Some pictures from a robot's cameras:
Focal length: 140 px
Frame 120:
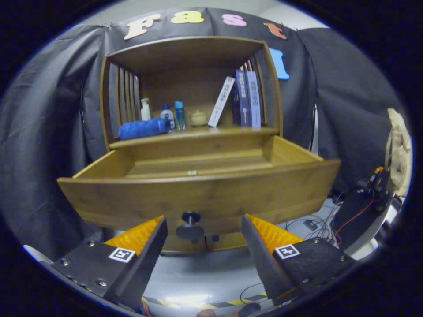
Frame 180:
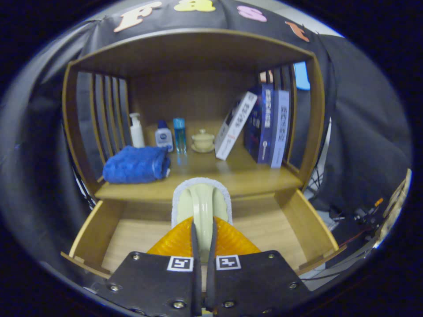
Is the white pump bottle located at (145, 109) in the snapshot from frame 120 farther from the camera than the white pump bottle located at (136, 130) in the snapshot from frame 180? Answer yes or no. yes
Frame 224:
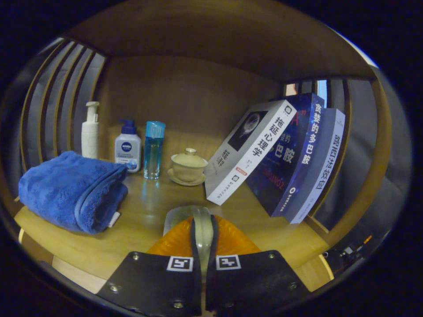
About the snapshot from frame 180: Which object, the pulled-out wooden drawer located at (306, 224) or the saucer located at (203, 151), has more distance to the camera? saucer
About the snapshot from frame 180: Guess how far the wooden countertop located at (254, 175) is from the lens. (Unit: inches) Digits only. 14.7
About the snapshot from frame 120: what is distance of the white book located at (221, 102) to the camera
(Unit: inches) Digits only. 21.2
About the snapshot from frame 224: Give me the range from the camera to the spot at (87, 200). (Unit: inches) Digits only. 4.2
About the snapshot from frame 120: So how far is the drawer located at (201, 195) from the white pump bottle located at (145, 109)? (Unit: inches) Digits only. 23.1
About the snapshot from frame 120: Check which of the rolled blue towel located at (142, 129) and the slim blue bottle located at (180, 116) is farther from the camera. slim blue bottle
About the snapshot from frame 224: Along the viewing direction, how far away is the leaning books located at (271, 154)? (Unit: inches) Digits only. 11.6
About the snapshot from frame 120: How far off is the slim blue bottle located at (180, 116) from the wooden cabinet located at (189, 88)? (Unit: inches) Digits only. 7.6
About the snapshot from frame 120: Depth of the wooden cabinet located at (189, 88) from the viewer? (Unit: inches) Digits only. 25.7
